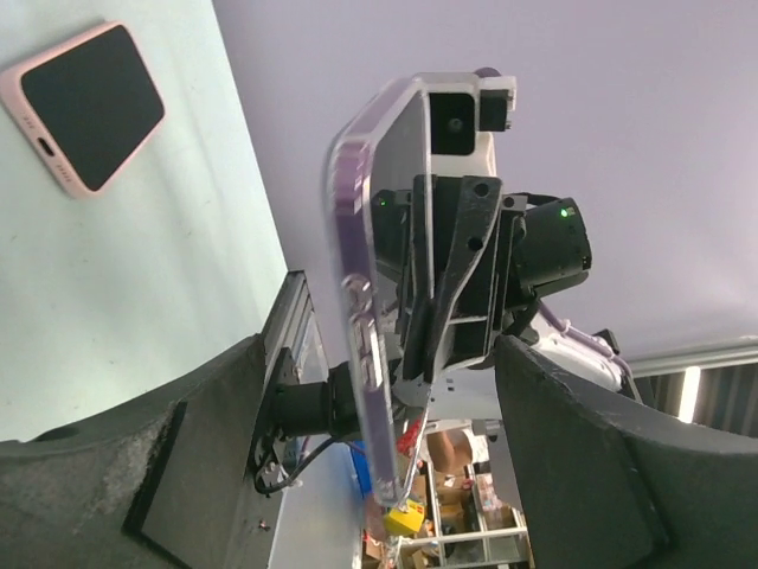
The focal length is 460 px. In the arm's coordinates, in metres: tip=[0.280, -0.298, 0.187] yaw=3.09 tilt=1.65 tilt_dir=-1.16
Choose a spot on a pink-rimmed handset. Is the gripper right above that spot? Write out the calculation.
Pink-rimmed handset: pixel (85, 104)
Going straight down, the gripper lands: left of the image
Gap right in the image ≈ -0.099 m (measured parallel to the ground, though from here the point appears right of the landing spot)
Gap up in the image ≈ 0.176 m
Image right, in the arm's axes = (cos(yaw), sin(yaw)) = (cos(3.09), sin(3.09)) = (-0.999, 0.052)
Image up, in the arm's axes = (-sin(yaw), cos(yaw)) = (-0.052, -0.999)
Move = gap right × image right + gap up × image up = -0.099 × (-0.999, 0.052) + 0.176 × (-0.052, -0.999) = (0.090, -0.181) m
New position = tip + move = (0.280, -0.298) + (0.090, -0.181) = (0.370, -0.479) m
Distance to move = √(0.090² + (-0.181)²) = 0.202 m
Lined up (within 0.02 m)? 0.202 ≥ 0.02, so no
